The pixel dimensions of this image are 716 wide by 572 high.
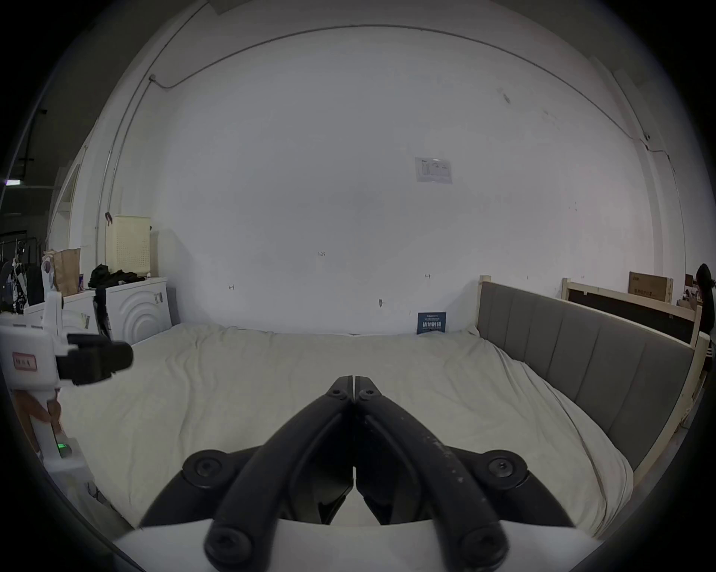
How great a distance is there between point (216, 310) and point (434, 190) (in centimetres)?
163.9

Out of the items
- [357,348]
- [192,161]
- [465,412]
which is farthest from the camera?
[192,161]

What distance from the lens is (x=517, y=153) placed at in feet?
3.300

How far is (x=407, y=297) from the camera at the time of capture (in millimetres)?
1201

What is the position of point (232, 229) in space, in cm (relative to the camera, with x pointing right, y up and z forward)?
(-82.7, 37.5, 121.2)

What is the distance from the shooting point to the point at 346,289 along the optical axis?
1216mm

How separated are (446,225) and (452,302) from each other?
458 millimetres

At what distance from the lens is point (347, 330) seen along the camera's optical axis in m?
1.242

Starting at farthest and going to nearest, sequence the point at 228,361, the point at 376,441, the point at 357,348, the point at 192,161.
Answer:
the point at 192,161, the point at 357,348, the point at 228,361, the point at 376,441

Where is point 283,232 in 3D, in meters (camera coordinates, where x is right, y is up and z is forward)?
(-0.447, 0.323, 1.196)

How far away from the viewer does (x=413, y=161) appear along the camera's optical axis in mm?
1091

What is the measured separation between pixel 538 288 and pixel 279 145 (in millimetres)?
2003

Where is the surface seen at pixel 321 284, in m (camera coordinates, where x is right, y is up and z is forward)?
(-0.212, 0.012, 1.221)

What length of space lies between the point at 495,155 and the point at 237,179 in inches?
68.31

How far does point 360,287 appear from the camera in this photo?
121.1 cm

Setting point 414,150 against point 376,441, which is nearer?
point 376,441

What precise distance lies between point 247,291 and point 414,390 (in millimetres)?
1145

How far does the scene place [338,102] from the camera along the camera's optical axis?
1.051 metres

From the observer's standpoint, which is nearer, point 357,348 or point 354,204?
point 357,348

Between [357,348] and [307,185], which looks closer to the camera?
[357,348]

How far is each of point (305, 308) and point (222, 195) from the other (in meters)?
0.988

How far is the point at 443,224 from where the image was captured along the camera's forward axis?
1134mm

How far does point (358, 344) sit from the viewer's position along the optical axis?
3.430 ft
